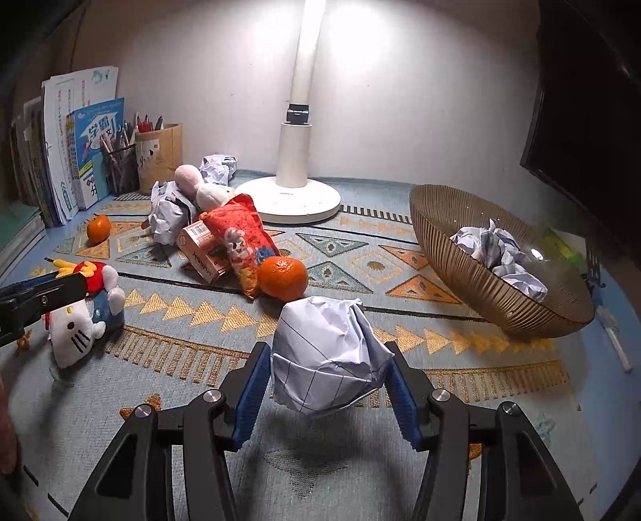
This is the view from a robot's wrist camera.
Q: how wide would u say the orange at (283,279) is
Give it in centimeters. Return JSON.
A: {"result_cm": 3.8}
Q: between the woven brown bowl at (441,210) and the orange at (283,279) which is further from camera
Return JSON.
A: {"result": "woven brown bowl"}
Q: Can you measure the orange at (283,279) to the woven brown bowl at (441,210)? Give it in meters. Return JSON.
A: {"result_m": 0.253}
